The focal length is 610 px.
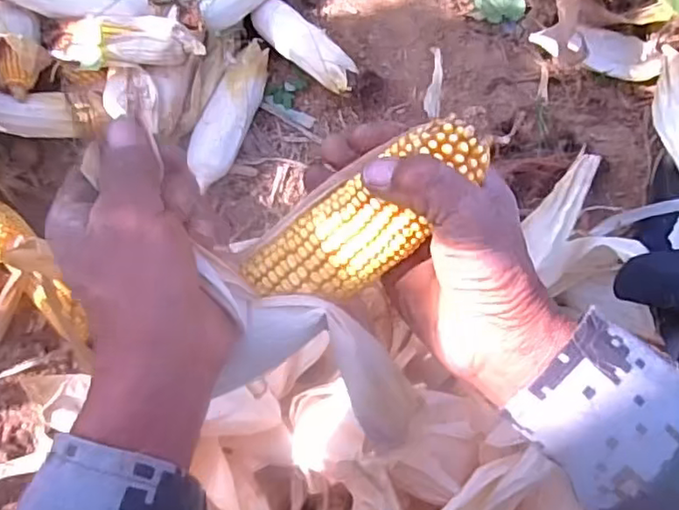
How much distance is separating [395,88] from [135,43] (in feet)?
1.18

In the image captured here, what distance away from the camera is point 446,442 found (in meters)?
0.57

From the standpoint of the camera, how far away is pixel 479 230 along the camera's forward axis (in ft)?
0.93

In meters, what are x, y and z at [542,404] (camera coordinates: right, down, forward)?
(0.096, 0.070, 0.294)

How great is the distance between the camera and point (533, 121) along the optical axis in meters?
0.80

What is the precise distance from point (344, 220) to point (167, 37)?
541mm

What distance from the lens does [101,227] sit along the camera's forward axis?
0.27 metres

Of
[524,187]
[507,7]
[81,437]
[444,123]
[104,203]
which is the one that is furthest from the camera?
[507,7]

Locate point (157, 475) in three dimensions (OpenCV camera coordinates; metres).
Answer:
(-0.075, 0.090, 0.260)

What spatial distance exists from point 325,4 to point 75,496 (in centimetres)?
78.1

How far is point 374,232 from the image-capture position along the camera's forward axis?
0.32 metres

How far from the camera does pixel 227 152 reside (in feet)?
2.68

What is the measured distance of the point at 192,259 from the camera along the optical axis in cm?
28.6

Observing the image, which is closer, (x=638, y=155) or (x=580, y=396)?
(x=580, y=396)

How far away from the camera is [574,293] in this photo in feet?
2.48

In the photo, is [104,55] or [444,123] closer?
[444,123]

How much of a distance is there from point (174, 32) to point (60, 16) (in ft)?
0.64

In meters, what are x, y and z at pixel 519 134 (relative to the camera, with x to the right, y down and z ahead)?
(0.241, -0.163, 0.801)

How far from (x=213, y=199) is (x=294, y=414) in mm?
336

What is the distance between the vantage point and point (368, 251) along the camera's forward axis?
322 millimetres

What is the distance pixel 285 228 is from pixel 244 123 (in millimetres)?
531

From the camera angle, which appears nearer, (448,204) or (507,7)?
(448,204)

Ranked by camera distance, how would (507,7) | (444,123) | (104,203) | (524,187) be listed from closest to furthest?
(104,203), (444,123), (524,187), (507,7)
